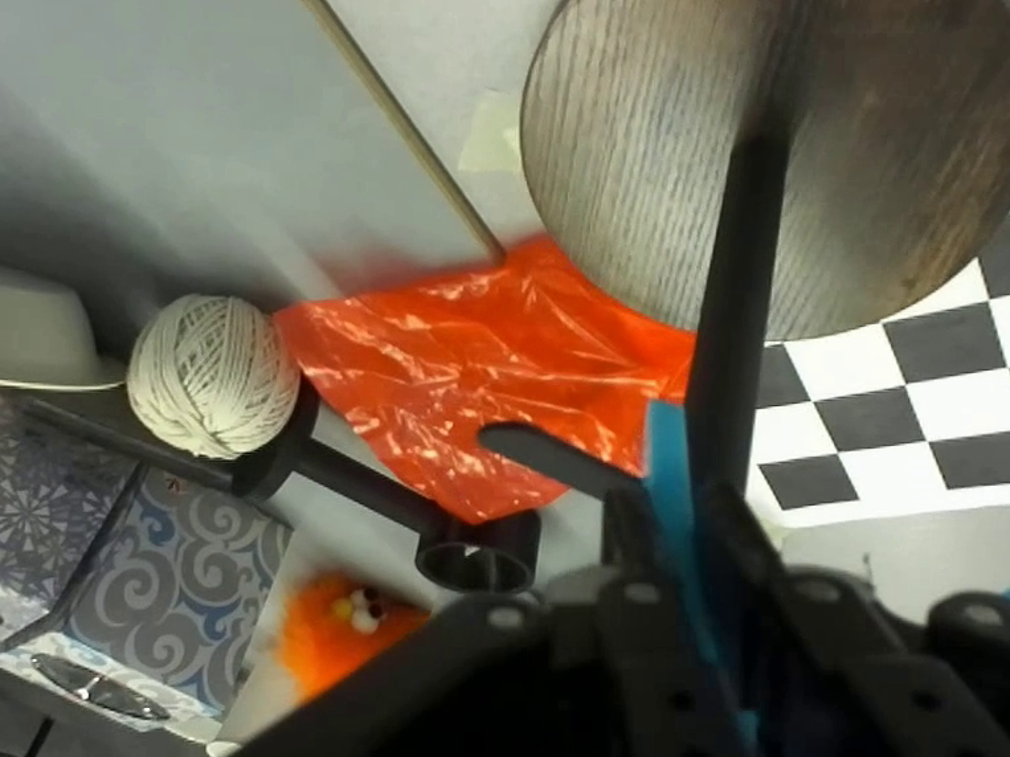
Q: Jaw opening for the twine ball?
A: 7.7 cm
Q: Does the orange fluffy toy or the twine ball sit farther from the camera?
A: the orange fluffy toy
